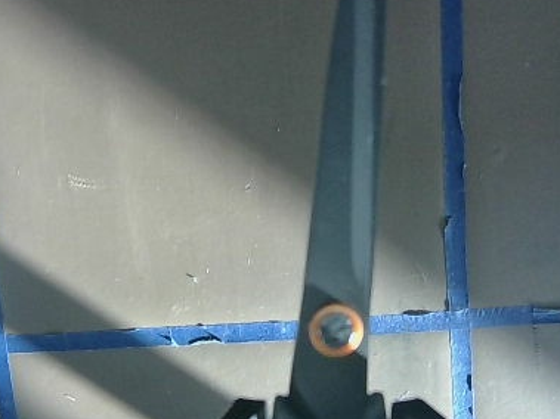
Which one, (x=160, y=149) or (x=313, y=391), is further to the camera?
(x=160, y=149)

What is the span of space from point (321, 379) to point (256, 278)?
0.677 ft

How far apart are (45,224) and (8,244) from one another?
0.02 metres

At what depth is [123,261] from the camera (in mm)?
343

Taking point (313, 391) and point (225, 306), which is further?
point (225, 306)

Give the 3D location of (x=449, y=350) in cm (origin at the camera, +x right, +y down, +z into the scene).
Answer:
(8.5, 7.0, 34.0)

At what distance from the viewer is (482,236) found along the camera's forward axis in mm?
333

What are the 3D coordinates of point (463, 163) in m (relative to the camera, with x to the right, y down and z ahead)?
(0.087, -0.022, 0.330)

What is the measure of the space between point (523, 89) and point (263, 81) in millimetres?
121

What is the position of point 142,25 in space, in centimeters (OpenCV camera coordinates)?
(-6.4, -8.6, 33.0)

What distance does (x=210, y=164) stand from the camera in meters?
0.34

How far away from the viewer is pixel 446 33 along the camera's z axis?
32.4 centimetres

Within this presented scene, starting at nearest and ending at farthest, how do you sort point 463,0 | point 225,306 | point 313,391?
point 313,391, point 463,0, point 225,306

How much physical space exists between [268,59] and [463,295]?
148 mm

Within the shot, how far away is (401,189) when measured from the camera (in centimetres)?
33.2

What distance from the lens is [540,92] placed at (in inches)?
12.78

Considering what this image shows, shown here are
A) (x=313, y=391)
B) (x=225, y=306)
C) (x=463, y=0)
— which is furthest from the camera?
(x=225, y=306)

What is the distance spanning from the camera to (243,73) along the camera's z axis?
1.082 ft

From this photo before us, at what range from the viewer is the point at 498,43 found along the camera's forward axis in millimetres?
323

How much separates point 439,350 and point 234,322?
0.10 meters

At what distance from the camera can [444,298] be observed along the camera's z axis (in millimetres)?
337

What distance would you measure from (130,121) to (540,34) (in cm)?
19.5
